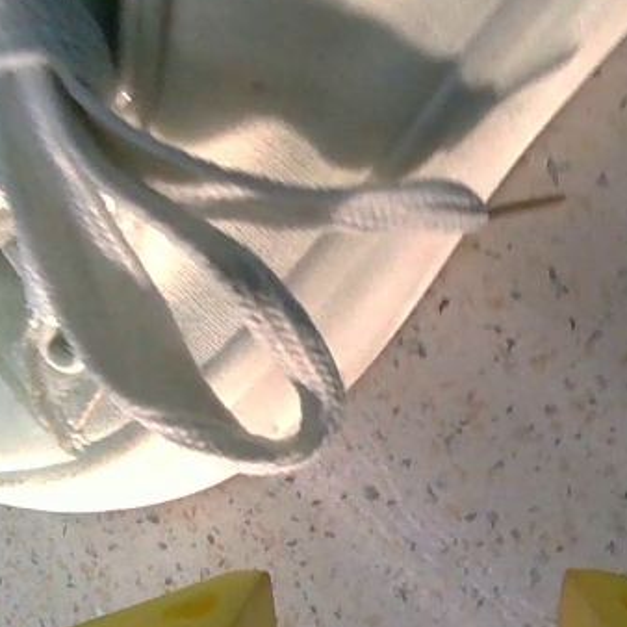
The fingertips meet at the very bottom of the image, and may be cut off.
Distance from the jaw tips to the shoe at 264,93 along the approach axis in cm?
4.6 cm
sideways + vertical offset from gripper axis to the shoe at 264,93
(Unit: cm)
2.3 cm to the left and 5.7 cm up
